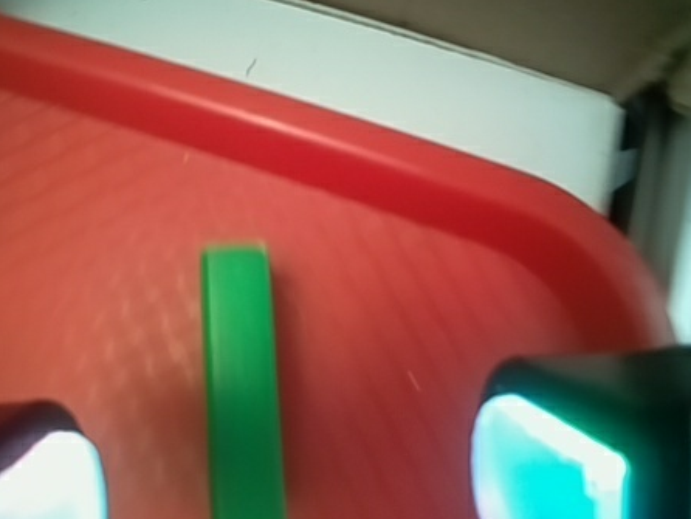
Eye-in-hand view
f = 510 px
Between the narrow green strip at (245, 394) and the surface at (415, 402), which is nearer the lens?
The narrow green strip at (245, 394)
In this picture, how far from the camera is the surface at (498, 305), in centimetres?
14.1 cm
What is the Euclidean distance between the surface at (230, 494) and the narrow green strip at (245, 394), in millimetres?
20 mm
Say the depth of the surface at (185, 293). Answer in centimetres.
13.2 cm
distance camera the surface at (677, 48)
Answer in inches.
5.7 in
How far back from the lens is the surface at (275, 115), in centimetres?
12.9 cm
